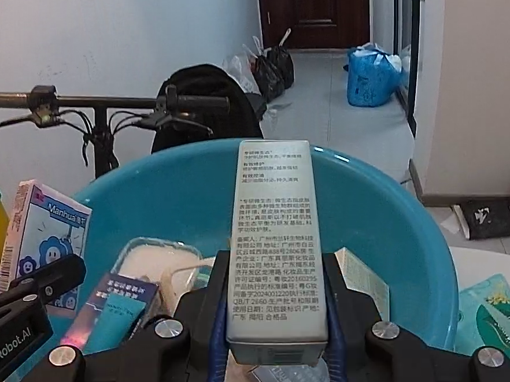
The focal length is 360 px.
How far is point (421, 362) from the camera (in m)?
0.062
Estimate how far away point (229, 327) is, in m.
0.086
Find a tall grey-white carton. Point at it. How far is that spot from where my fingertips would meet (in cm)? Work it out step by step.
Where the fingertips would meet: pixel (273, 269), depth ≈ 12.9 cm
Tall grey-white carton: pixel (277, 310), depth ≈ 9.0 cm
Ahead = object depth - fingertip depth = 9.0 - 12.9 = -3.9 cm
Right of the fingertips ≈ 0.1 cm
Down from the fingertips ≈ 0.1 cm
Distance = √(ahead² + right² + down²) = √((-3.9)² + 0.1² + 0.1²) = 3.9 cm
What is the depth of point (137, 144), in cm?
146.4
